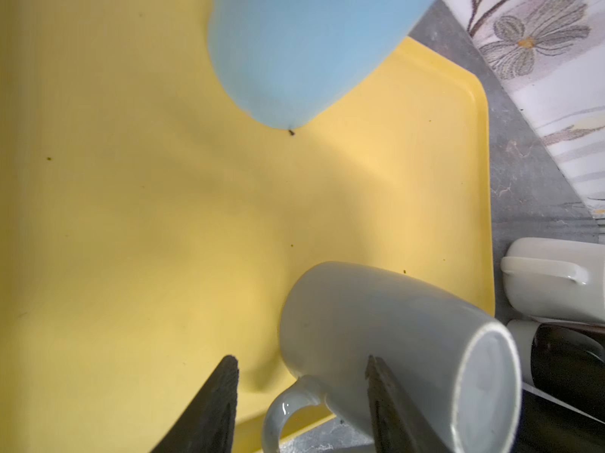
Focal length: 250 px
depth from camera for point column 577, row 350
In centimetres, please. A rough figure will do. 26 cm
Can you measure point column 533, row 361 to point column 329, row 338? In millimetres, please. 320 mm
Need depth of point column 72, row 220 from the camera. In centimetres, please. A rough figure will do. 11 cm
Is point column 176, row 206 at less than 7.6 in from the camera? Yes
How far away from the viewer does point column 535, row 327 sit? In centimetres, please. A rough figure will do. 30 cm
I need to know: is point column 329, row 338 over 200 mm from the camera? No
